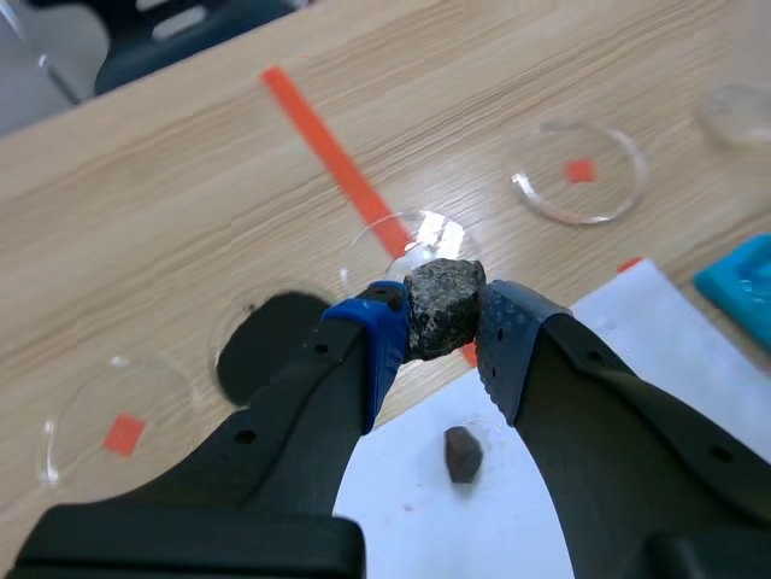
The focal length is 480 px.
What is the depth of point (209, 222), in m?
0.341
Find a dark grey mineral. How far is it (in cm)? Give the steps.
Pixel: (446, 288)
Edges: (445, 259), (445, 354)
Size in the image = 354 - 259 = 95 px
Physical size ≈ 3.1 cm
Depth = focal length * physical size / size in the image = 480 * 3.1 / 95 = 15.7 cm
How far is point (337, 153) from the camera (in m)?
0.363
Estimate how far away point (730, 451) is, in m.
0.072
